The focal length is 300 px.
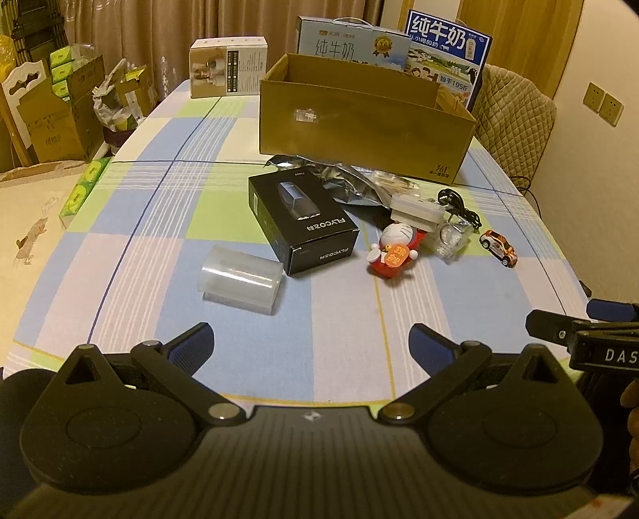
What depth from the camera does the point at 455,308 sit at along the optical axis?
30.1 cm

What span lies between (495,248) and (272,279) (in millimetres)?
308

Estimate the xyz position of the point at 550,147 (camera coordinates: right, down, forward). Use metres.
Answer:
(0.888, -0.396, 0.790)

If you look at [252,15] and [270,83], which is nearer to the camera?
[270,83]

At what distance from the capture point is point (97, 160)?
2.351 feet

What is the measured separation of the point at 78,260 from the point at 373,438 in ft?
1.218

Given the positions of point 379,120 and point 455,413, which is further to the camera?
point 379,120

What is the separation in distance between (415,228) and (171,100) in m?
0.632

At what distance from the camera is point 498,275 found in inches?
13.41

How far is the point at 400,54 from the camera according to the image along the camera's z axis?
587 millimetres

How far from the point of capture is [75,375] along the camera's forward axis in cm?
6.4

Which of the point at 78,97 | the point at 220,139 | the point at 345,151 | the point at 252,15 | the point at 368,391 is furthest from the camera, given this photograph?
the point at 252,15

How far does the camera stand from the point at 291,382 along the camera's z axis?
9.19 inches

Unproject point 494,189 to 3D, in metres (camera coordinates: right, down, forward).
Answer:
(0.355, -0.124, 0.492)

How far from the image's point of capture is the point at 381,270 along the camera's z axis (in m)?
0.308

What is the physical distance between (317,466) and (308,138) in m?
0.441

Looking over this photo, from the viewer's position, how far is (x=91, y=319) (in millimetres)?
235

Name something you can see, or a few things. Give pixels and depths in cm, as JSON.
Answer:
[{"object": "black FLYCO box", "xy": [304, 224], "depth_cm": 29.6}, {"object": "orange toy car", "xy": [499, 248], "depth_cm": 35.5}, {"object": "open brown cardboard box", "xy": [360, 132], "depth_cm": 41.4}, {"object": "silver foil bag", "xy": [344, 184], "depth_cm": 36.9}, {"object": "white charger", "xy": [415, 210], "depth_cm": 31.1}, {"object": "white product box", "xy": [228, 66], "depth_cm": 56.3}]
